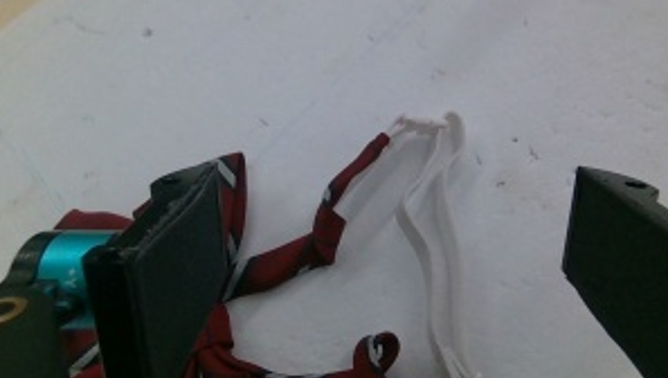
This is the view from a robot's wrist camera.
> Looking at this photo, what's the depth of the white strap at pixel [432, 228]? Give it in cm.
About 17.5 cm.
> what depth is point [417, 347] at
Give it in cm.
About 16.1 cm.
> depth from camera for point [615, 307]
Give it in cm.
About 8.6 cm.
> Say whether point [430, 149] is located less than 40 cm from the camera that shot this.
Yes.
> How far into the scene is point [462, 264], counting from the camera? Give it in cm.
About 16.7 cm.
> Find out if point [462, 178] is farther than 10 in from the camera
No.
